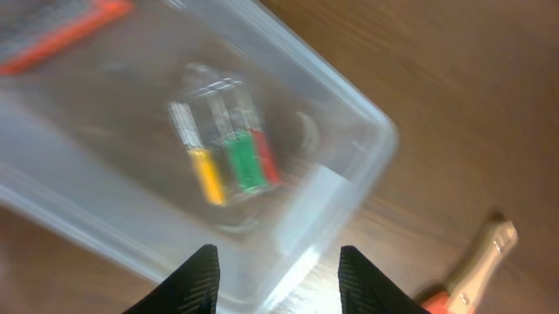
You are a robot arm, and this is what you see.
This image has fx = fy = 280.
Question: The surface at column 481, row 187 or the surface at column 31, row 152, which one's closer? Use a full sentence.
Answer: Of the surface at column 31, row 152 and the surface at column 481, row 187, the shallower in depth is the surface at column 31, row 152.

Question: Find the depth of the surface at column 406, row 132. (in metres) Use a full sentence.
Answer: The estimated depth of the surface at column 406, row 132 from the camera is 0.314 m.

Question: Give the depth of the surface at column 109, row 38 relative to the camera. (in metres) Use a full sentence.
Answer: Looking through the camera, the surface at column 109, row 38 is about 0.258 m away.

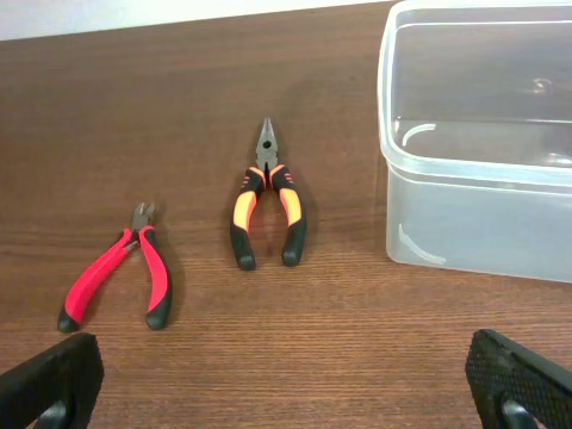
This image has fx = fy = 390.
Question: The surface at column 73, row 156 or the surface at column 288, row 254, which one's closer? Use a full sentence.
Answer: Of the surface at column 288, row 254 and the surface at column 73, row 156, the shallower in depth is the surface at column 288, row 254.

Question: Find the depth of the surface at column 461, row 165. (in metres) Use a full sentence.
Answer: The estimated depth of the surface at column 461, row 165 from the camera is 0.184 m.

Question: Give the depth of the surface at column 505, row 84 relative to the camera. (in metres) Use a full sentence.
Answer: Looking through the camera, the surface at column 505, row 84 is about 0.320 m away.

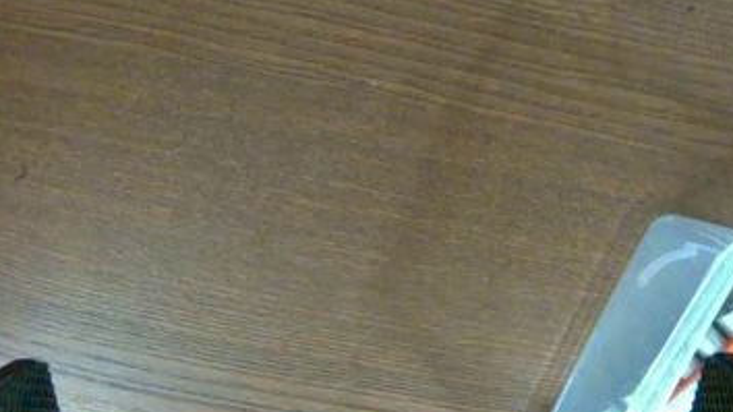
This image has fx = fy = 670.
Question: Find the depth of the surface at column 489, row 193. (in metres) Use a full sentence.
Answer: The estimated depth of the surface at column 489, row 193 from the camera is 0.310 m.

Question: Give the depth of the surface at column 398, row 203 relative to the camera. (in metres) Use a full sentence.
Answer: Looking through the camera, the surface at column 398, row 203 is about 0.314 m away.

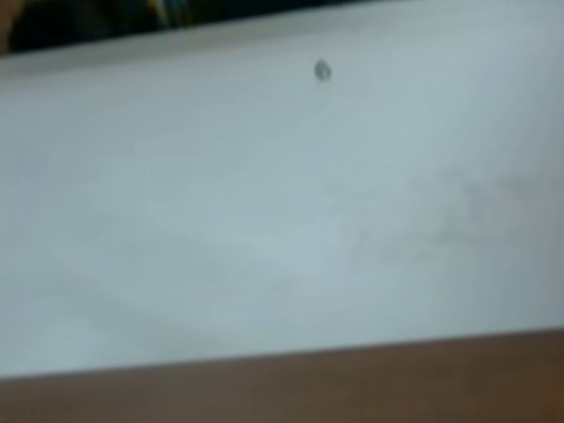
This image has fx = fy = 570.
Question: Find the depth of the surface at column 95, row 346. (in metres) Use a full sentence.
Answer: The estimated depth of the surface at column 95, row 346 from the camera is 0.724 m.

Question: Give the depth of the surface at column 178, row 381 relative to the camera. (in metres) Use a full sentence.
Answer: Looking through the camera, the surface at column 178, row 381 is about 0.680 m away.

